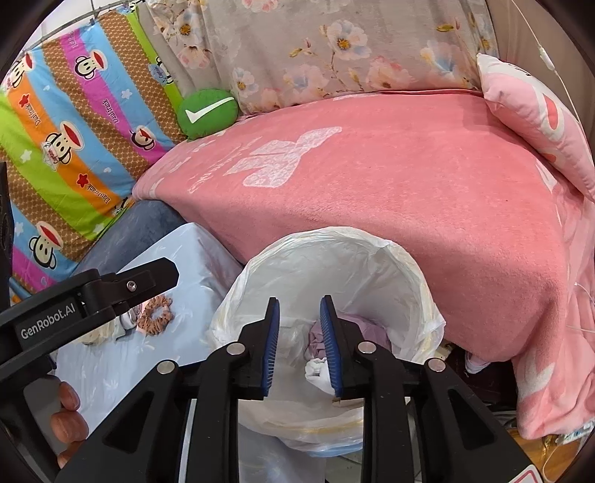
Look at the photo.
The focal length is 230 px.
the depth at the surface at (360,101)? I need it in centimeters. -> It's about 62 centimeters away.
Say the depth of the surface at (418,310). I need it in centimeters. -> It's about 22 centimeters away.
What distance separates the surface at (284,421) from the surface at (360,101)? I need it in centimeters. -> My estimate is 81 centimeters.
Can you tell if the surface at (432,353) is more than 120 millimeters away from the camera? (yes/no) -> yes
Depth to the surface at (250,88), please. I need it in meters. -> That's 0.92 meters.
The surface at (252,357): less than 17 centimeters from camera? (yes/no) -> yes
